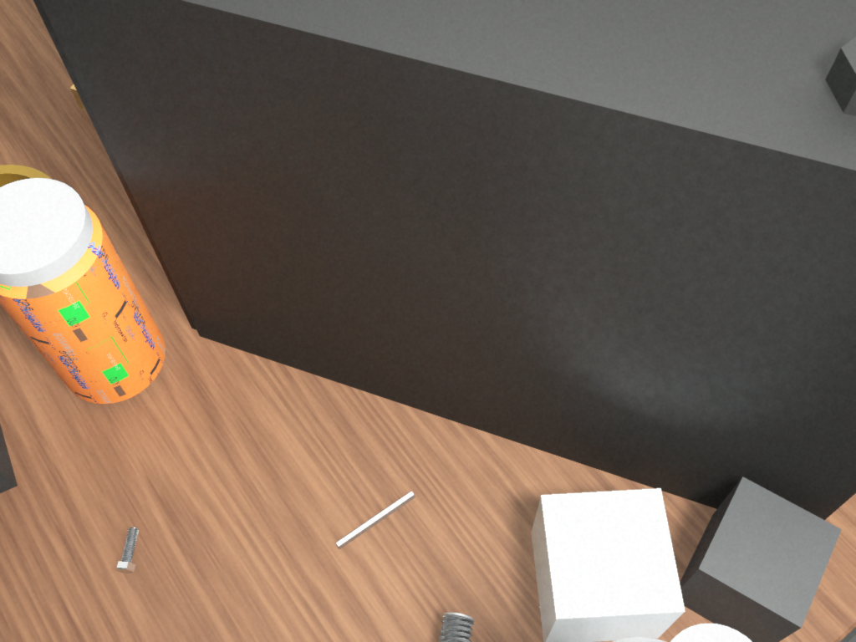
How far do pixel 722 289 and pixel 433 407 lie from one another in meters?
0.225

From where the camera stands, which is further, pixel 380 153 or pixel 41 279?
pixel 41 279

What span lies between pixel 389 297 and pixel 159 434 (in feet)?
0.616

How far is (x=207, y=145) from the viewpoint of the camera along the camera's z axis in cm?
38.0

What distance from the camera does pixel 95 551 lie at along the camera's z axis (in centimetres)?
49.2

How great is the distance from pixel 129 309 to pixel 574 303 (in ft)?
0.826

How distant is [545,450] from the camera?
0.517 meters

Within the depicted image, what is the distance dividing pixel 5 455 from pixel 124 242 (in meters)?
0.162

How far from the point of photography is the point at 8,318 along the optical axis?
0.571m

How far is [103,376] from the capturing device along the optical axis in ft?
1.656

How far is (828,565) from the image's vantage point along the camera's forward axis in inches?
18.95

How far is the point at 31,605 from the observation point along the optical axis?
0.477m

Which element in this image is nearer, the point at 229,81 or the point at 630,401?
the point at 229,81

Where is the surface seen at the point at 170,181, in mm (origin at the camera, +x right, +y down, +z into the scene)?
(-121, -66, 417)

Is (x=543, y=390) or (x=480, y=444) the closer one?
(x=543, y=390)

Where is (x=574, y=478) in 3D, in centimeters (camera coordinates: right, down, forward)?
(8.4, 9.1, 50.9)

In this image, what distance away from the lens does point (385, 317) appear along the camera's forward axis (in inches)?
17.77
